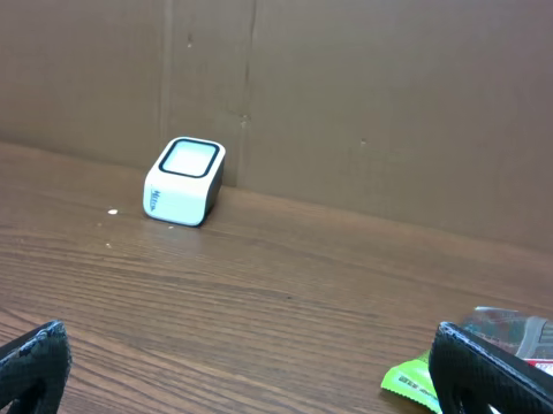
> From the camera, how far is the spot at pixel 546,258? I need it in cm. Just the number.
58.4
> Depth estimate for the spot at pixel 358,92, please. I need it in cm. Just the number.
56.1
> What's the distance to the spot at pixel 12,136 from the camera position? I need it in cm. Just the number.
69.7
> So how far away from us is the spot at pixel 137,385 in this picture? I need it in cm. Just the number.
28.0
> If I'm looking through this camera, how far away is the spot at pixel 29,268? I need it in cm. Just the number.
37.8
> I'm wondering how far the spot at pixel 250,113 is from the spot at pixel 137,385. I need it in cm. Just the number.
43.6
> What's the depth of the spot at pixel 550,121 in this frame? I need it in cm. Just the number.
53.4
> What's the camera's distance to the spot at pixel 250,113? I need it in cm. Just the number.
59.9
